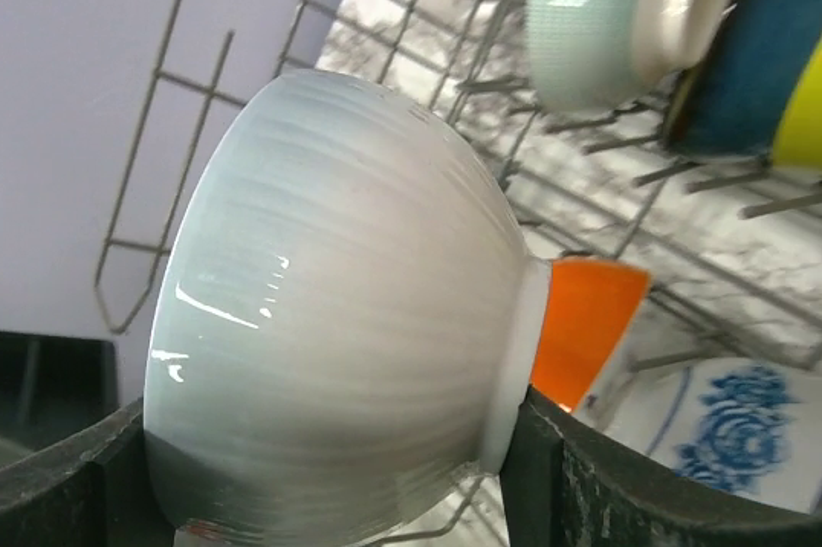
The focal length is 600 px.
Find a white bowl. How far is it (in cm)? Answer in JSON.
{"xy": [339, 306], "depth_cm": 10.0}
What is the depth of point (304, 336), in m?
0.099
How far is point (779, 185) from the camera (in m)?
0.307
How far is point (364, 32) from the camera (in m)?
0.637
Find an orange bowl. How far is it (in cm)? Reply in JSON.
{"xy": [584, 329], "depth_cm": 24.6}
